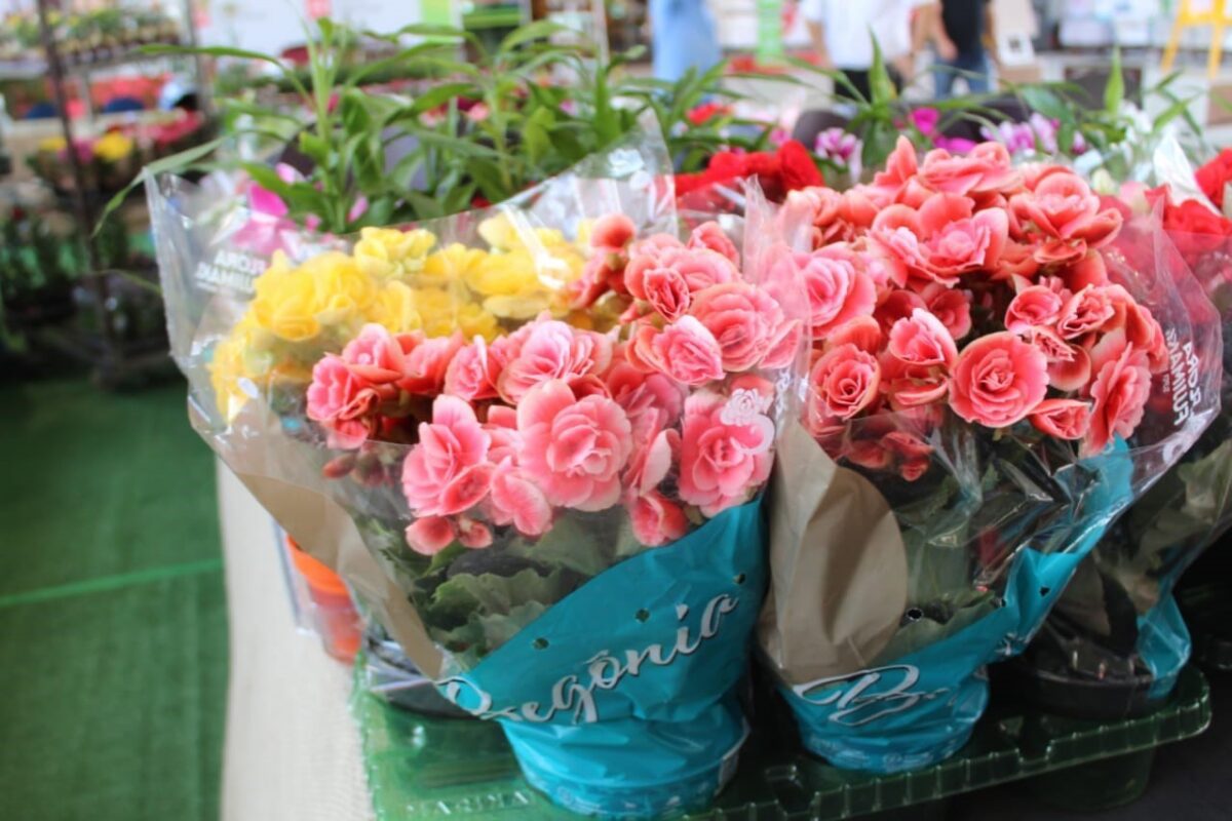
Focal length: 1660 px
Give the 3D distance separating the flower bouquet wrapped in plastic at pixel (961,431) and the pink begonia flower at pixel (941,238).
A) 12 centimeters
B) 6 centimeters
A

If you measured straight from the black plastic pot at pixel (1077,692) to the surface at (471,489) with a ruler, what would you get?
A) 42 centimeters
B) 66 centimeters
A

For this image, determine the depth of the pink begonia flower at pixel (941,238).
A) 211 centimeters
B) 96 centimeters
B

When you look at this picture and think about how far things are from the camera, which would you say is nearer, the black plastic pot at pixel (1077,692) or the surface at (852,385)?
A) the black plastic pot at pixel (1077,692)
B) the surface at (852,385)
B

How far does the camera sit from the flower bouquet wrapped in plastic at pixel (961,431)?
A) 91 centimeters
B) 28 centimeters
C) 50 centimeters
A

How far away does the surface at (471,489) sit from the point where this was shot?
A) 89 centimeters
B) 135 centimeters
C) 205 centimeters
A

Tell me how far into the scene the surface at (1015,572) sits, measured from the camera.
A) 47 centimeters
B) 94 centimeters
B

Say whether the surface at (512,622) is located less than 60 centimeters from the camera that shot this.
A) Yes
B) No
B

